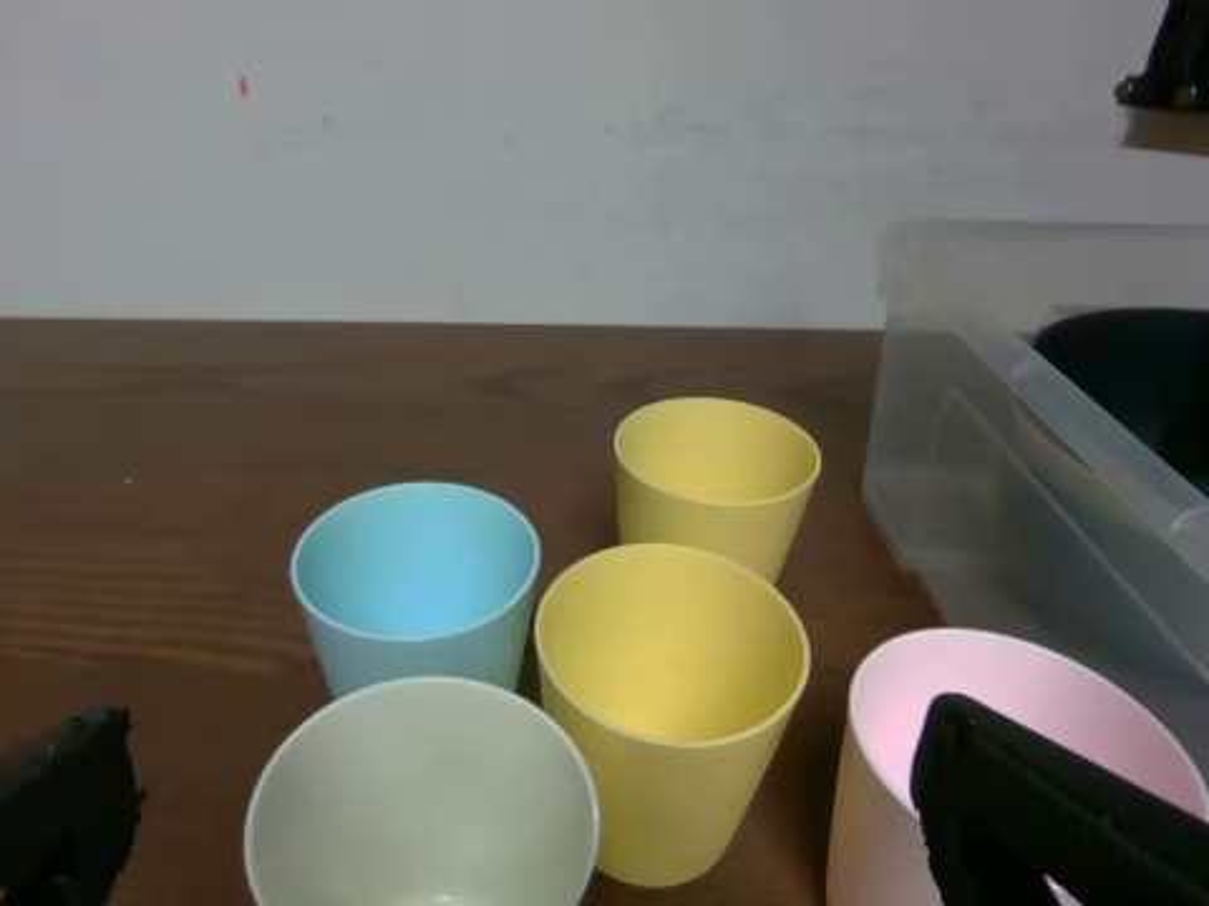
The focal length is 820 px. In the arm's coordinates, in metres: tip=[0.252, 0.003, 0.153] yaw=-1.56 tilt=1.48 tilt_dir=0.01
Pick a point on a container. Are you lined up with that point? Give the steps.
Container: at (1076, 554)
Going straight down, the gripper lands: below the picture
Gap right in the picture ≈ 0.171 m
Gap up in the picture ≈ 0.127 m
Picture right, in the arm's axes = (cos(yaw), sin(yaw)) = (cos(-1.56), sin(-1.56)) = (0.011, -1.000)
Picture up, in the arm's axes = (-sin(yaw), cos(yaw)) = (1.000, 0.011)
Move = gap right * picture right + gap up * picture up = 0.171 * (0.011, -1.000) + 0.127 * (1.000, 0.011) = (0.129, -0.170) m
Target = tip + move = (0.252, 0.003) + (0.129, -0.170) = (0.381, -0.167) m
Length of the move = sqrt(0.129^2 + (-0.170)^2) = 0.213 m
Lined up (within 0.02 m)? 0.213 >= 0.02, so no
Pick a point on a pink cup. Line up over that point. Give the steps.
Pink cup: at (1003, 670)
Going straight down, the gripper lands: below the picture
Gap right in the picture ≈ 0.139 m
Gap up in the picture ≈ 0.097 m
Picture right, in the arm's axes = (cos(yaw), sin(yaw)) = (cos(-1.56), sin(-1.56)) = (0.011, -1.000)
Picture up, in the arm's axes = (-sin(yaw), cos(yaw)) = (1.000, 0.011)
Move = gap right * picture right + gap up * picture up = 0.139 * (0.011, -1.000) + 0.097 * (1.000, 0.011) = (0.099, -0.138) m
Target = tip + move = (0.252, 0.003) + (0.099, -0.138) = (0.351, -0.135) m
Length of the move = sqrt(0.099^2 + (-0.138)^2) = 0.170 m
Already lined up (within 0.02 m)? 0.170 >= 0.02, so no
